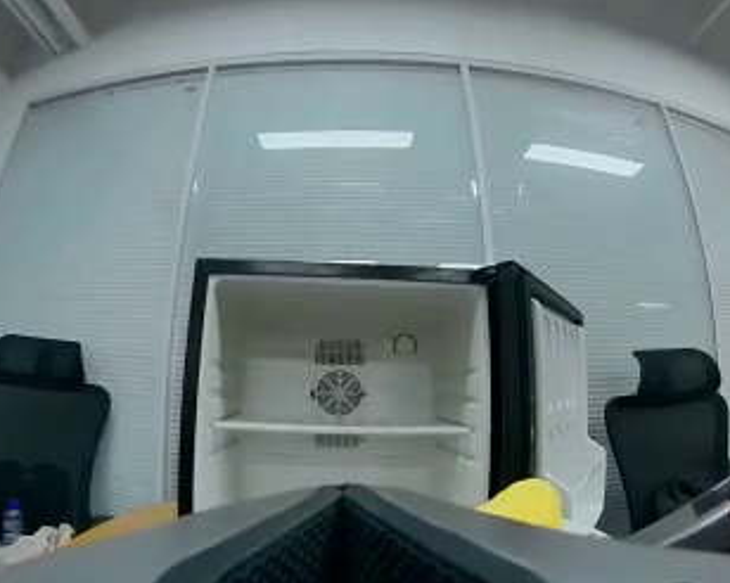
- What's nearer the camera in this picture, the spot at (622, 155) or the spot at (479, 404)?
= spot at (479, 404)
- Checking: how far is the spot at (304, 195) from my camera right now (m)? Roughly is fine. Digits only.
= 1.2
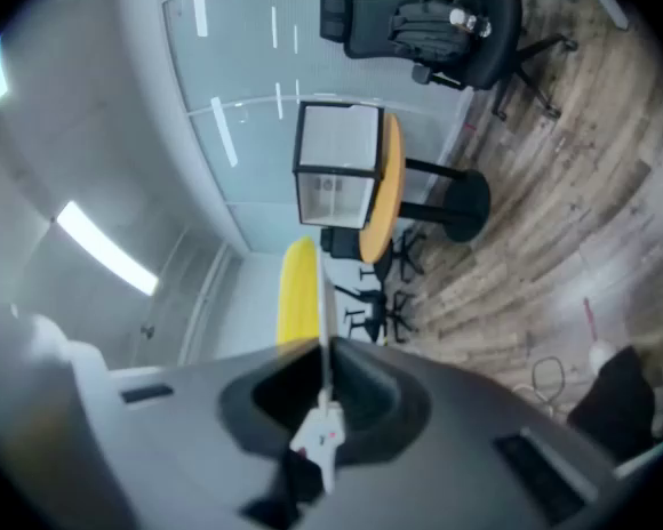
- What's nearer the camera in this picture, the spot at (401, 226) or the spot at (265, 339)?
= spot at (401, 226)
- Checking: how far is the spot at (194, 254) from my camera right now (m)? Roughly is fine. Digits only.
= 2.6
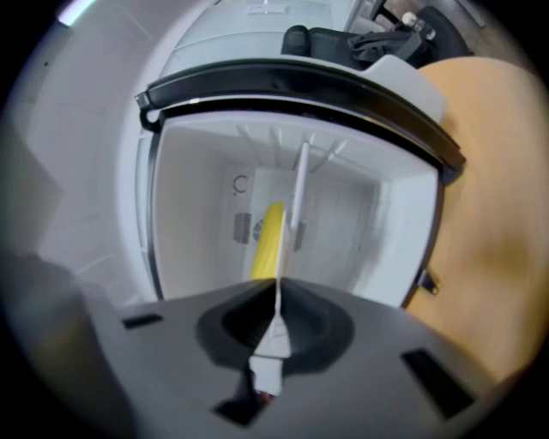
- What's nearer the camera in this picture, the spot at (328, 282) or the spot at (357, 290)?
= spot at (357, 290)
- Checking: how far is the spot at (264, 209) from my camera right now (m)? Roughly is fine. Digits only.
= 0.3
